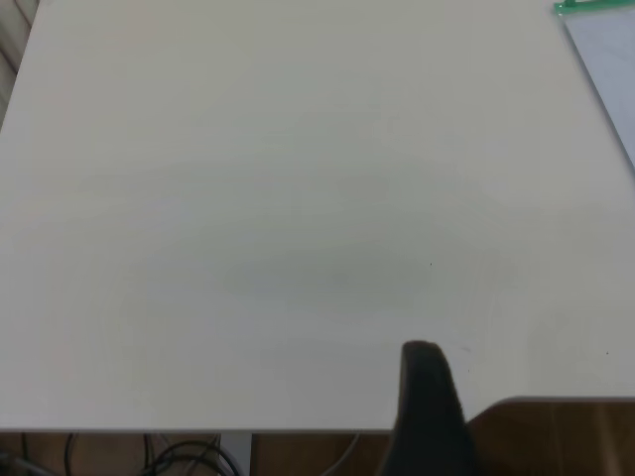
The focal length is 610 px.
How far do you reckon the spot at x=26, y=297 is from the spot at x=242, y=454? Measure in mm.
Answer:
The distance separating the spot at x=26, y=297 and the spot at x=242, y=454 is roughly 752 mm.
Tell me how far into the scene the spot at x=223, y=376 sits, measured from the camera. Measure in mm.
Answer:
The distance from the camera to the spot at x=223, y=376 is 459 mm.
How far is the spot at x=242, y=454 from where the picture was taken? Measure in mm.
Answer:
The image puts the spot at x=242, y=454 at a depth of 1150 mm.
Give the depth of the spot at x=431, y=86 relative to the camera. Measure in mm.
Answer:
Relative to the camera, the spot at x=431, y=86 sits at a depth of 576 mm.
